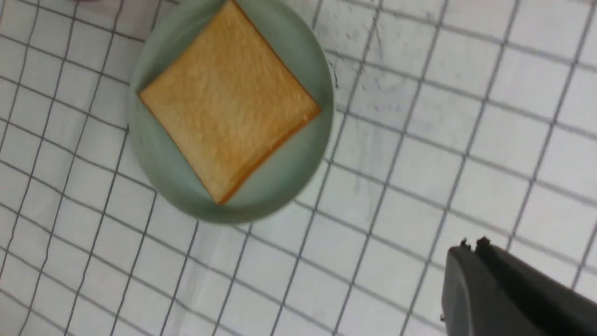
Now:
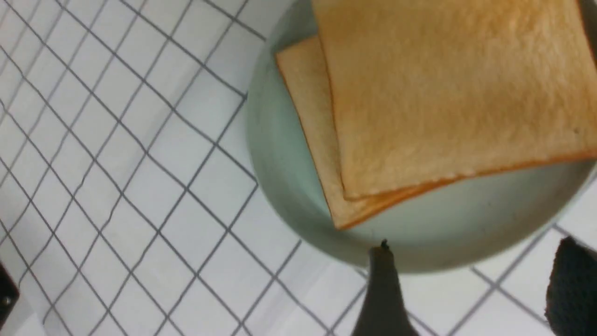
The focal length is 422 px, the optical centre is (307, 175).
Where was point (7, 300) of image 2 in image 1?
out of view
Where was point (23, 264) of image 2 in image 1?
out of view
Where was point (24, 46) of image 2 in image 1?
out of view
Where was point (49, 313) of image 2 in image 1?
out of view
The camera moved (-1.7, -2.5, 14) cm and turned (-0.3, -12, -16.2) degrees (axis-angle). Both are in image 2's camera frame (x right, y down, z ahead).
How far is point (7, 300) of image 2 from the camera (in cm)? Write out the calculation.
In image 1: out of view, so can't triangulate
Depth by eye ≈ 39.1 cm
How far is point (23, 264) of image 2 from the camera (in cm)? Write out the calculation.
In image 1: out of view, so can't triangulate
Depth by eye ≈ 38.7 cm
